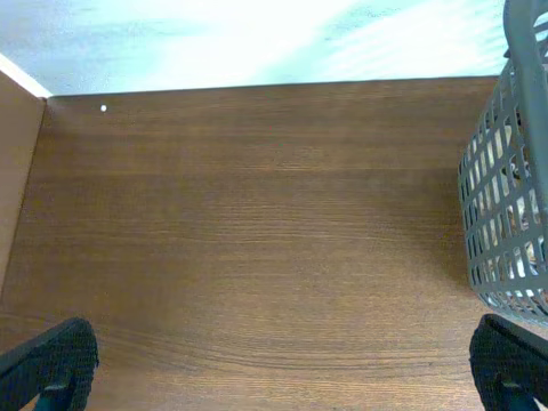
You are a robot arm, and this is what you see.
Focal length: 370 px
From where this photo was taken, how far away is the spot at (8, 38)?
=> Around 51.8 cm.
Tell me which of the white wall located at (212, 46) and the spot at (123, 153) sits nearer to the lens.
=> The white wall located at (212, 46).
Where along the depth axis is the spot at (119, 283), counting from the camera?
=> Around 53.5 cm.
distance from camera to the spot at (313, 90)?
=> Around 57.7 cm.
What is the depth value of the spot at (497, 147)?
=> Around 32.0 cm.
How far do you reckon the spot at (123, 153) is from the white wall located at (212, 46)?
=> Around 22.1 cm.
